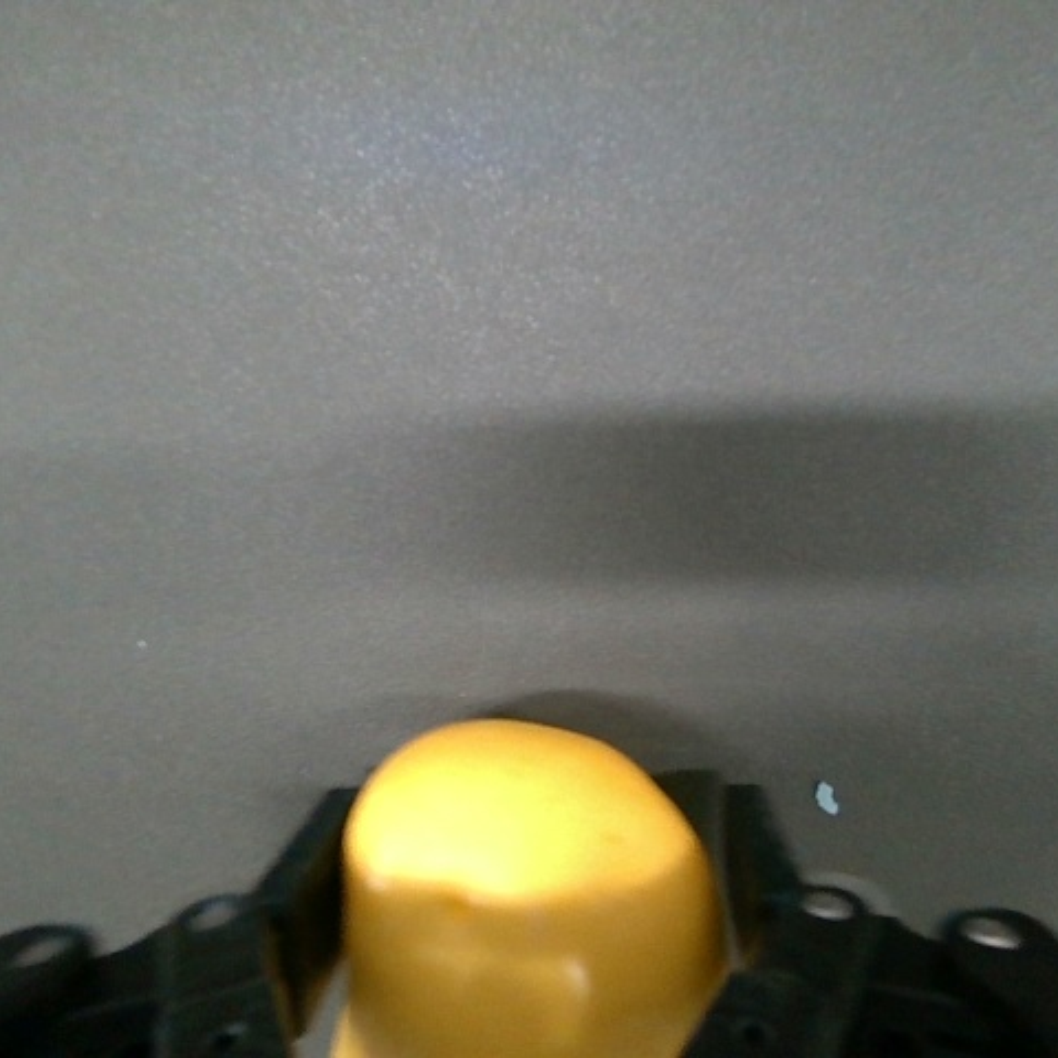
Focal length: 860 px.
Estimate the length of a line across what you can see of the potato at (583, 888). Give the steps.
Real span ~ 5.7 cm
Opposite edges: (342, 888), (721, 888)
Span in the image = 721 - 342 = 379 px
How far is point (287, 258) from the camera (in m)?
0.14
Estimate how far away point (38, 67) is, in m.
0.14
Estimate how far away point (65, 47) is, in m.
0.14
